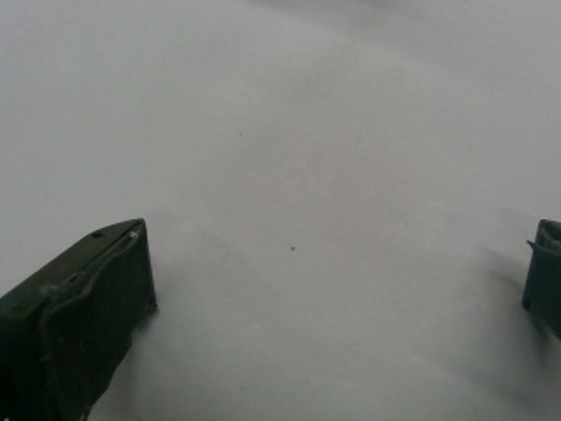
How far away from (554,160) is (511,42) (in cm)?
5.2

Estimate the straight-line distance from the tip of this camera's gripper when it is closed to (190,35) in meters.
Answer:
0.094

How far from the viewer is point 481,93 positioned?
127mm

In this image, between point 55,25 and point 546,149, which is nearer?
point 546,149

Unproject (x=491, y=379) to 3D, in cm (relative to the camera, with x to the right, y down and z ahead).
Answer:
(5.3, 4.2, 9.1)

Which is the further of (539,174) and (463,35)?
(463,35)

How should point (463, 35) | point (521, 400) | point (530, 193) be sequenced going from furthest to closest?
point (463, 35), point (530, 193), point (521, 400)

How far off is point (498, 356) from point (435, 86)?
0.288 ft

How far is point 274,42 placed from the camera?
0.141m

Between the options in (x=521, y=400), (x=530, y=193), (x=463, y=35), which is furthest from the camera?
(x=463, y=35)

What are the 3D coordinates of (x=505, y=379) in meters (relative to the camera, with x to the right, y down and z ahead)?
(0.056, 0.042, 0.091)

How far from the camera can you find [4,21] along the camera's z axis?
0.504ft

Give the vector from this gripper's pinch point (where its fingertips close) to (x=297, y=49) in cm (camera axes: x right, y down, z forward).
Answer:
(-1.0, -6.5, 2.7)

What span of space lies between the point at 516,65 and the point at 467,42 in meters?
0.019

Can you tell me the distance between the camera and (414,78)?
13.1 centimetres

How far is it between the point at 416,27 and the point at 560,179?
0.076 meters

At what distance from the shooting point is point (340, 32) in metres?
0.142

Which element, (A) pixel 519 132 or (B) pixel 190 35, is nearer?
(A) pixel 519 132

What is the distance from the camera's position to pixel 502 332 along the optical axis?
0.312ft

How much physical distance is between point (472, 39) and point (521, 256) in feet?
0.278

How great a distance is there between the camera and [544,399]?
0.089 meters

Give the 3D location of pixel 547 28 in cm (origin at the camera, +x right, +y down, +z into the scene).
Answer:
(10.2, -7.0, 13.8)

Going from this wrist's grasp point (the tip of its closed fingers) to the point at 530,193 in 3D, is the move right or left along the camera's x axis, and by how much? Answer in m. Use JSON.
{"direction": "right", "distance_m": 0.060}

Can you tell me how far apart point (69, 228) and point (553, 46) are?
0.574 feet

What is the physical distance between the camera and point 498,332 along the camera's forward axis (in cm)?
9.5

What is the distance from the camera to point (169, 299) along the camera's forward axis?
9.9cm

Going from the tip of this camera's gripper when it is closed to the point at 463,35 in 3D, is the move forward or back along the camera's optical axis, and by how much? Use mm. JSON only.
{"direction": "forward", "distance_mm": 27}
